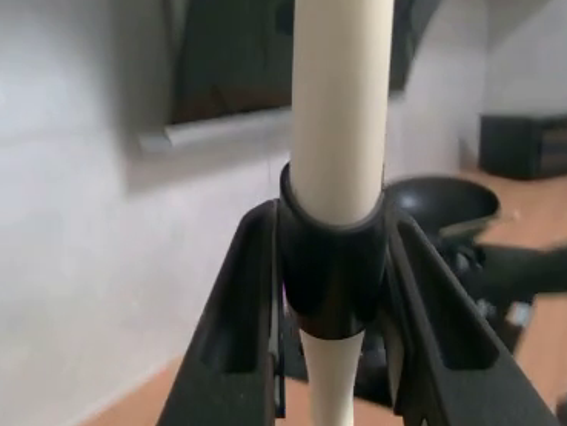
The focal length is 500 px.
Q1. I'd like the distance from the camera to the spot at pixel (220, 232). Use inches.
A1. 36.8 inches

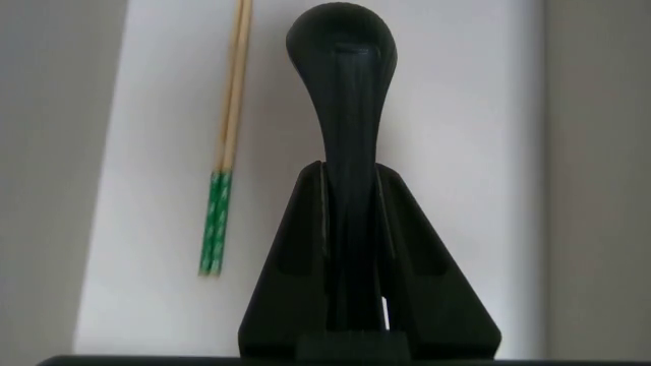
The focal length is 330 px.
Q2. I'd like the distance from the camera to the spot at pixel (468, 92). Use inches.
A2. 10.4 inches

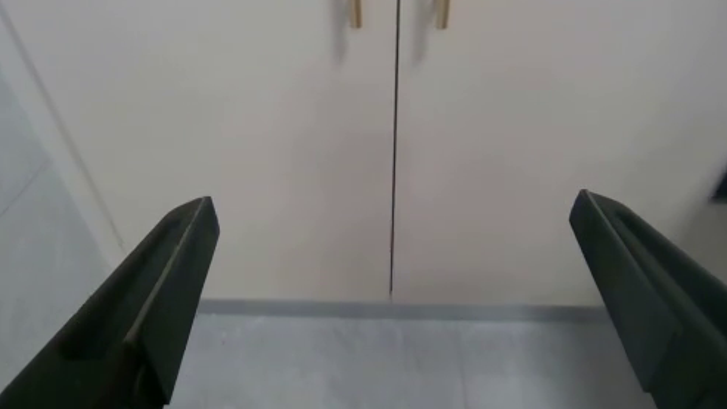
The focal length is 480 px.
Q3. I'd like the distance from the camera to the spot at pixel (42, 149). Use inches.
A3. 23.2 inches

